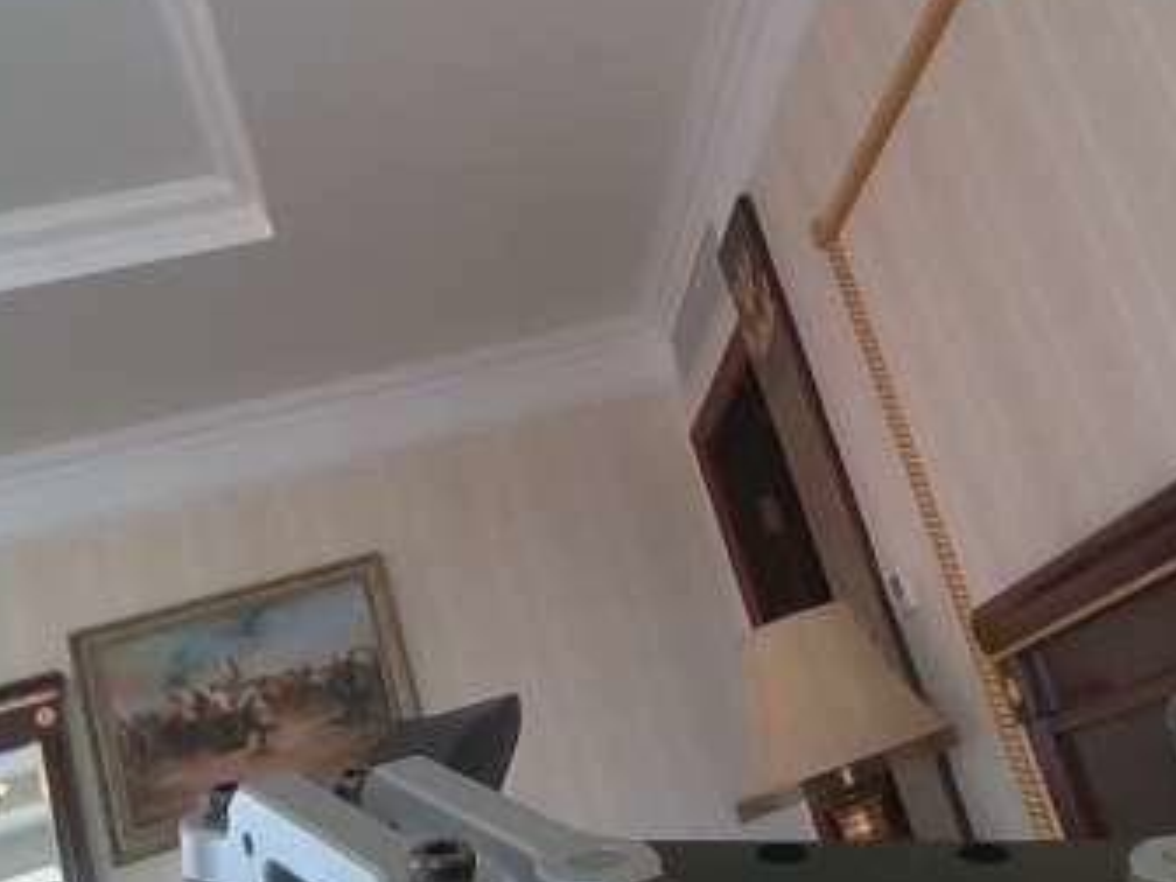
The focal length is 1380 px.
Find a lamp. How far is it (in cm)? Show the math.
Location: (834, 705)
Edge pixels: (755, 723), (944, 718)
Size in the image = √((944 - 755)² + (723 - 718)²) = 189 px
Real size ≈ 34.8 cm
Depth = focal length × real size / size in the image = 1380 × 34.8 / 189 = 254.1 cm
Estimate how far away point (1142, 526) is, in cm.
168.1
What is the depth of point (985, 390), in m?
2.160
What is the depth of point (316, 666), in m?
3.678
